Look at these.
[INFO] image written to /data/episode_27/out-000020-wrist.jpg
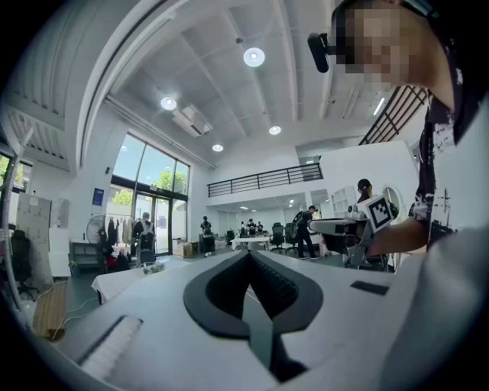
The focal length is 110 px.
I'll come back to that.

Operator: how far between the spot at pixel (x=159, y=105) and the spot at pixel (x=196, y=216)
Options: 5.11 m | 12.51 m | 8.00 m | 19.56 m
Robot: 5.11 m
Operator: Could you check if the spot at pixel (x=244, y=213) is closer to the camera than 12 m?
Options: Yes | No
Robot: Yes
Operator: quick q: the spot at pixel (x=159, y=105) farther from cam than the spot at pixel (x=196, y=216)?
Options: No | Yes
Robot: No
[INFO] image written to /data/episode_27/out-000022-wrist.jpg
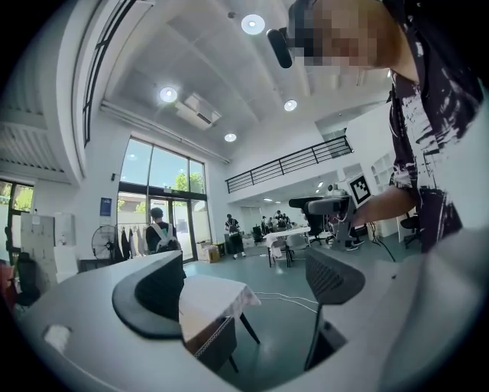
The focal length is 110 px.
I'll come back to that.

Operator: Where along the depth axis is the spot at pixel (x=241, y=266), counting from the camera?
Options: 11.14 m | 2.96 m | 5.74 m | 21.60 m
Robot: 2.96 m
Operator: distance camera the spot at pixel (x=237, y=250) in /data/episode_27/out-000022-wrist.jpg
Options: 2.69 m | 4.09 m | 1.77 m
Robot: 4.09 m
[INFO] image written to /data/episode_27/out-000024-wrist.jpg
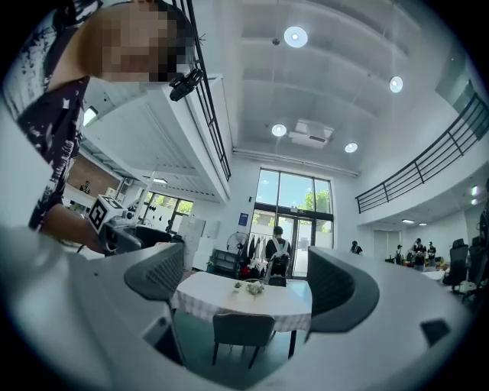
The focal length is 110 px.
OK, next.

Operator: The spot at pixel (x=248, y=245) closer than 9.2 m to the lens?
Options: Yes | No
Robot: Yes
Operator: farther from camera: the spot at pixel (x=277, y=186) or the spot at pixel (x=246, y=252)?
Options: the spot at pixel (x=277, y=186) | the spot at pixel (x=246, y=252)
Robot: the spot at pixel (x=277, y=186)
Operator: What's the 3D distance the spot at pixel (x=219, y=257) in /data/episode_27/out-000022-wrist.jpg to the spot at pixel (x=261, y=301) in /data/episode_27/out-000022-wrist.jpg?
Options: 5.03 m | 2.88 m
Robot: 2.88 m
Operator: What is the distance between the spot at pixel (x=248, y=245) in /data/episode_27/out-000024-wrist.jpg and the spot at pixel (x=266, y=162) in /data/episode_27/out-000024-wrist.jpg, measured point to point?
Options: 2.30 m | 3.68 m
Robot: 3.68 m
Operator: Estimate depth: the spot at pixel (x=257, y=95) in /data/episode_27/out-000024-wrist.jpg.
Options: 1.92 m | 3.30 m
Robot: 3.30 m
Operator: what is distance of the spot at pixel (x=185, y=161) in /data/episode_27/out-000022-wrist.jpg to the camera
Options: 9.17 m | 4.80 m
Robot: 4.80 m
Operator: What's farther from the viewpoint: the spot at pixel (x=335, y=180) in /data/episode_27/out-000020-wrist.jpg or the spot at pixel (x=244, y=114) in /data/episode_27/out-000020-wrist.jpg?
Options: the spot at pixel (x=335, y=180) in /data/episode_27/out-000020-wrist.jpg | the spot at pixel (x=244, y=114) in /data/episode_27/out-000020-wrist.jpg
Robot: the spot at pixel (x=244, y=114) in /data/episode_27/out-000020-wrist.jpg
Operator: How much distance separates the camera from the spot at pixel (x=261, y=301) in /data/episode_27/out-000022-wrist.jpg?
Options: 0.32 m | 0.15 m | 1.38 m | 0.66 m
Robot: 1.38 m
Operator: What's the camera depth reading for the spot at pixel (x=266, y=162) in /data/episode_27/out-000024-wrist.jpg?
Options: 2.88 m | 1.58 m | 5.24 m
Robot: 5.24 m
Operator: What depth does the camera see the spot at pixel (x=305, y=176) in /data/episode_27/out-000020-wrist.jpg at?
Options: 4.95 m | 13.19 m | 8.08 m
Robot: 4.95 m
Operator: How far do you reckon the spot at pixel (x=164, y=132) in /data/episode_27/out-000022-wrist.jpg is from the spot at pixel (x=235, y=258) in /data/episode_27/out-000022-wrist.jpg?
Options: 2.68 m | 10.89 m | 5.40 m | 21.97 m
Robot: 5.40 m
